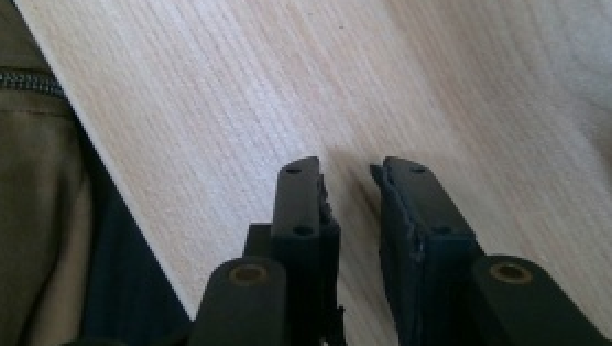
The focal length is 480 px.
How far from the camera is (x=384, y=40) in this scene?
109 millimetres

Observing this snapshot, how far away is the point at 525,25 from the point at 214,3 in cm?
7.2

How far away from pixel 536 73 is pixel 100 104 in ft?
0.35

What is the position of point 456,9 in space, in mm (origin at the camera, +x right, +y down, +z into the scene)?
(34, -36, 105)

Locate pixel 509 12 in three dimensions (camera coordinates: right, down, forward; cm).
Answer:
(4.5, -3.5, 10.3)

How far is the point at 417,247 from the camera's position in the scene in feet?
0.23

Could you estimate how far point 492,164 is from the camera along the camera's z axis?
0.354 feet

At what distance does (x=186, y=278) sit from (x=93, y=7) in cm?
7.5

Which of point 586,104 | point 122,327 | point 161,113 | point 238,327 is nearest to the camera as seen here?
point 238,327

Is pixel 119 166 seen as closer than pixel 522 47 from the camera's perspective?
No

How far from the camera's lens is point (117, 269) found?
201 mm

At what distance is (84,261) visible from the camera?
0.20m

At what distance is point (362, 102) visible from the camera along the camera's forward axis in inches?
4.42

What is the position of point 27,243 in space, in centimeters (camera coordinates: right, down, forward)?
(-10.5, 2.7, 18.2)

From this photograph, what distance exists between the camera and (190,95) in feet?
0.40

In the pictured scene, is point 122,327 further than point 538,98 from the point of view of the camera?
Yes

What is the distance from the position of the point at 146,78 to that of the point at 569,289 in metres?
0.11

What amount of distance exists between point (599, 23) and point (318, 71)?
2.43 inches

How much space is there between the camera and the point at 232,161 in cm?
12.1

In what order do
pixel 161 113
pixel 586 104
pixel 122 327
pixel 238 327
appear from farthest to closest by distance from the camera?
1. pixel 122 327
2. pixel 161 113
3. pixel 586 104
4. pixel 238 327

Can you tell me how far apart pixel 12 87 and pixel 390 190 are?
155 millimetres

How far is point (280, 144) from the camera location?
0.12m

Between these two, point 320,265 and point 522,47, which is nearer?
point 320,265
